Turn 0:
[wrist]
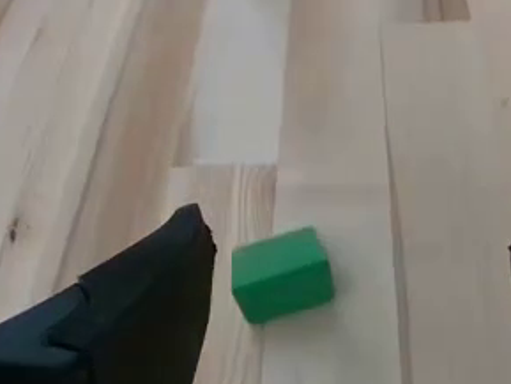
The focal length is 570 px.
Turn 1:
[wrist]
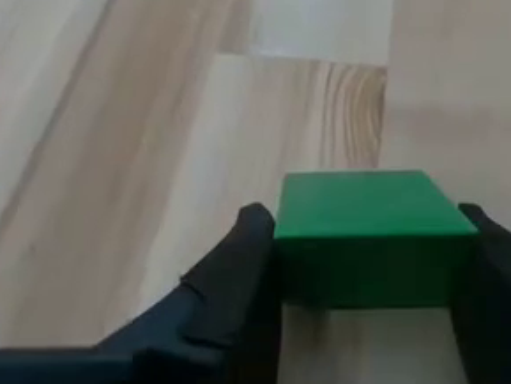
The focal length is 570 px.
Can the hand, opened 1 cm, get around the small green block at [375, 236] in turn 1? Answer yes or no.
No
